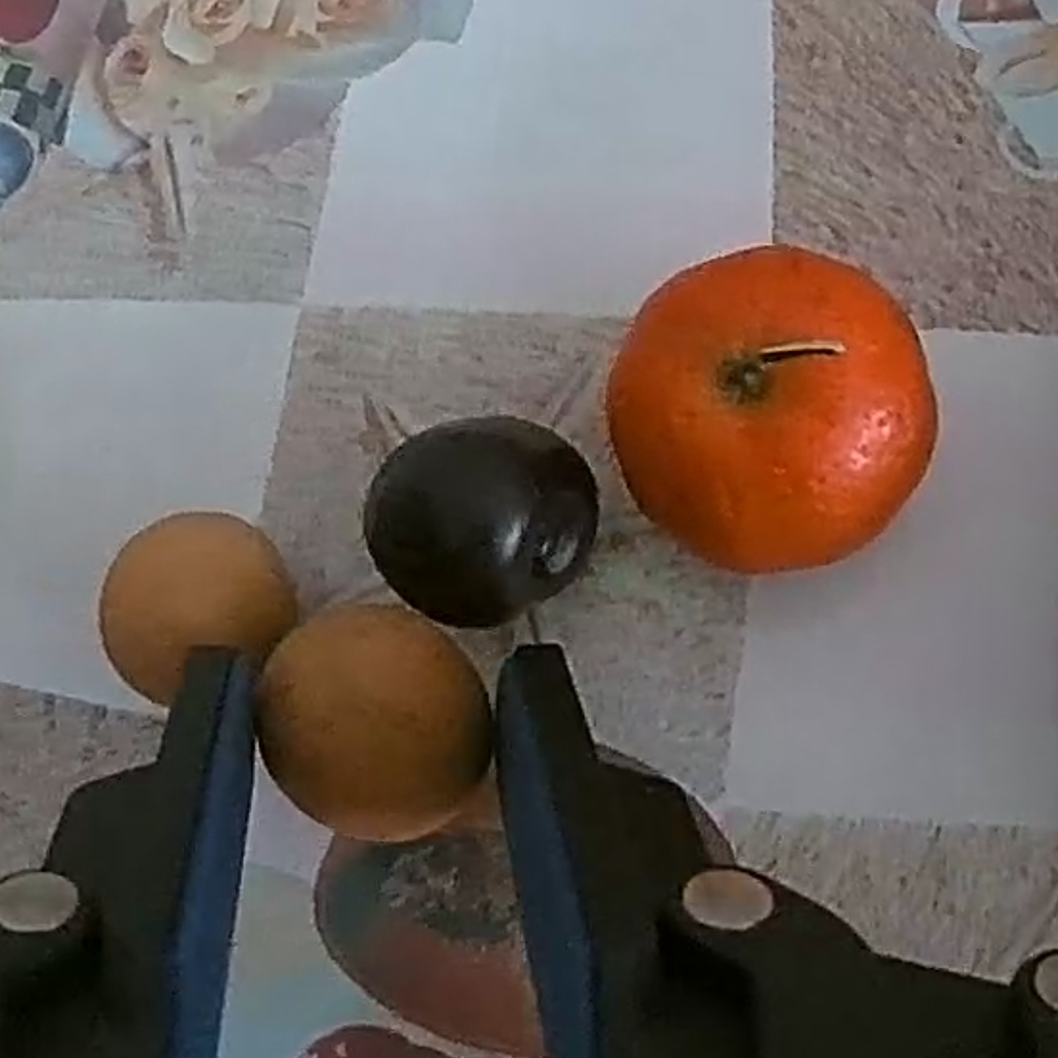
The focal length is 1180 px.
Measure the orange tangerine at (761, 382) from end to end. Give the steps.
Actual size ≈ 3.5 cm
Opposite edges: (719, 256), (822, 565)
Apparent size = √((822 - 719)² + (565 - 256)²) = 326 px
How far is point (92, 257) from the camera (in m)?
0.188
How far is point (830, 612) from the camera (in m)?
0.132
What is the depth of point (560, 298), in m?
0.158
